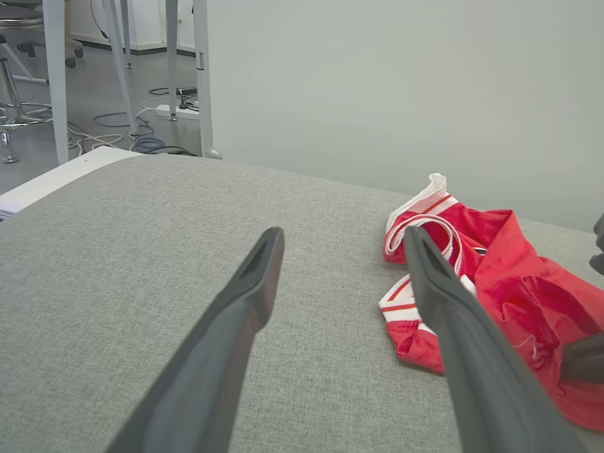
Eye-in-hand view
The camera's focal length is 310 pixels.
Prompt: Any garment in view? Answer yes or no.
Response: Yes

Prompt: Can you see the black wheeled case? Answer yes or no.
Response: No

